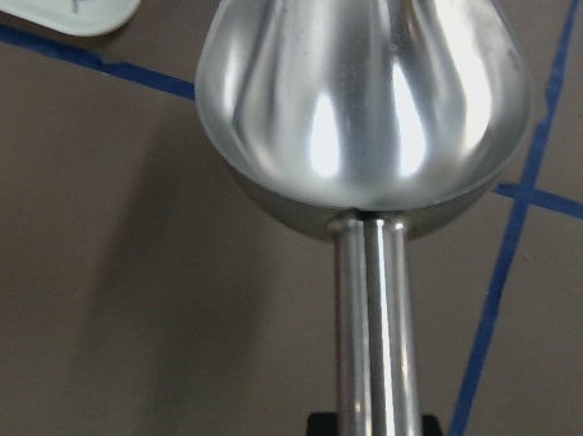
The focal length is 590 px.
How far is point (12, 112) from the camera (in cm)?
33.9
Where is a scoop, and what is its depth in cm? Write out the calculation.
Pixel: (363, 83)
Edge pixels: (262, 206), (530, 88)
Size in the image = √((530 − 262)² + (206 − 88)²) = 293 px
Actual size ≈ 8.2 cm
Distance from the camera = focal length × actual size / size in the image = 590 × 8.2 / 293 = 16.5 cm
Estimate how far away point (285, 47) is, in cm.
17.2
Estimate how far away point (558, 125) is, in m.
0.37
